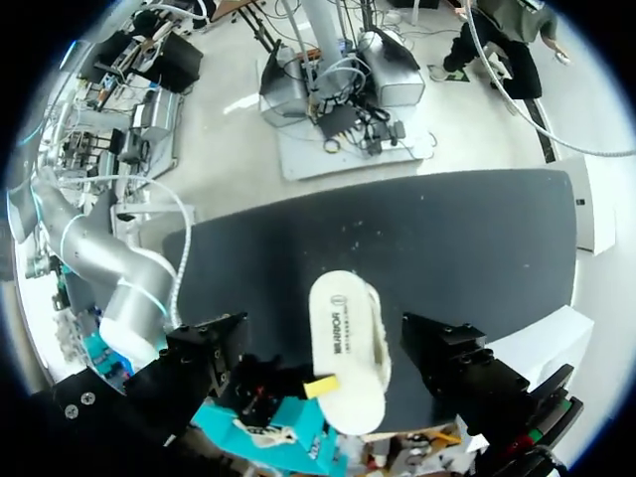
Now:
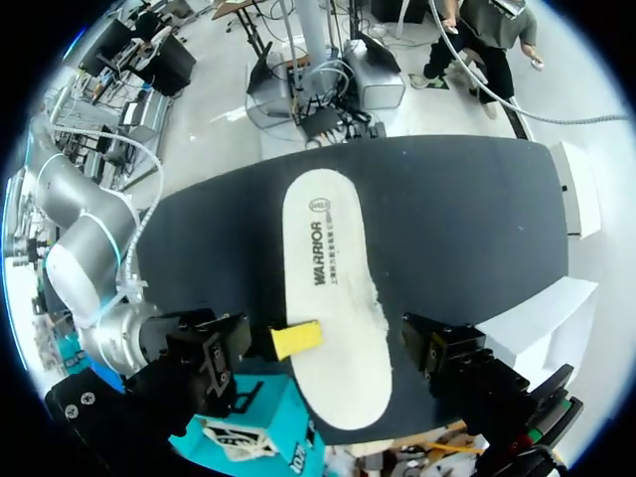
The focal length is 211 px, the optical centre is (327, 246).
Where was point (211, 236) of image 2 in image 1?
[239, 268]
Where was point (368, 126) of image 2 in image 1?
[387, 125]
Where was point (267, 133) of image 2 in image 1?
[284, 133]
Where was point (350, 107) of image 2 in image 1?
[368, 104]
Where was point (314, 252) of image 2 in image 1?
[334, 333]
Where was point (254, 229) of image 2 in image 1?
[280, 265]
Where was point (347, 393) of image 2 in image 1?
[353, 414]
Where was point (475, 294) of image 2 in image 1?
[474, 324]
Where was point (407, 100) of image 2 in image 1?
[427, 96]
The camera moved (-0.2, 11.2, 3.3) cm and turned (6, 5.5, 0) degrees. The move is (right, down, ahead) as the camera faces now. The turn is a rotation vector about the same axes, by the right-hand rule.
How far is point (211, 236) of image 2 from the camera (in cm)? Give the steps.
In image 1: (239, 268)
Lens distortion: too large to triangulate
Estimated depth ≈ 36.8 cm
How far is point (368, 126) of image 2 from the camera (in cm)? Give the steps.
In image 1: (387, 125)
Lens distortion: too large to triangulate
Estimated depth ≈ 91.4 cm
